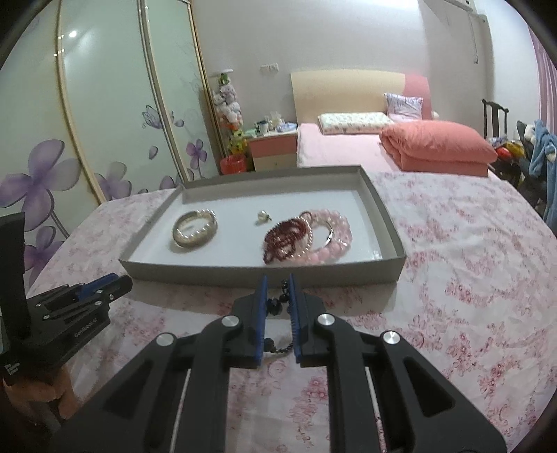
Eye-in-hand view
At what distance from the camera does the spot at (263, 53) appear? approximately 1.594 meters
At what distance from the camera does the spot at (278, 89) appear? approximately 1.825 meters
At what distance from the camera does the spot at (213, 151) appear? approximately 2.081 meters
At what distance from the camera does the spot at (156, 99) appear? approximately 1.156 meters
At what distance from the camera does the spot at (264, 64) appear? approximately 1.669 meters
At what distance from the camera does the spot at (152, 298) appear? approximately 0.206 meters
